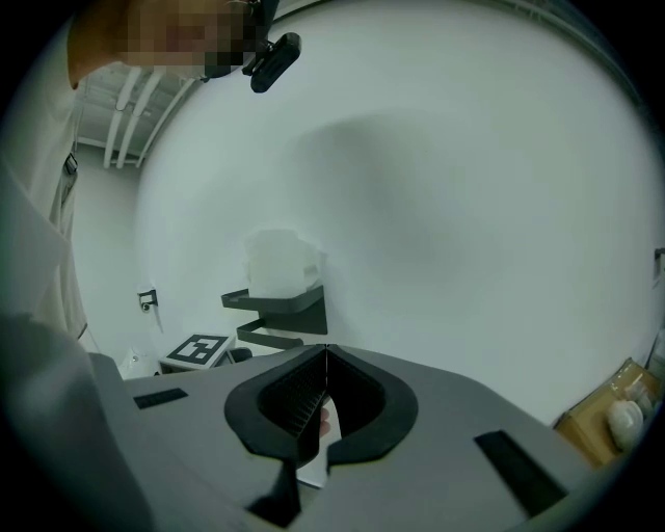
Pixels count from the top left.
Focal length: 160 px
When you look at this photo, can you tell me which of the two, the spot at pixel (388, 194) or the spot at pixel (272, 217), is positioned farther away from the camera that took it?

The spot at pixel (272, 217).

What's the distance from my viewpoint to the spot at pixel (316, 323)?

~29.2 cm.

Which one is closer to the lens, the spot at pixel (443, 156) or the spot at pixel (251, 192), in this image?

The spot at pixel (443, 156).

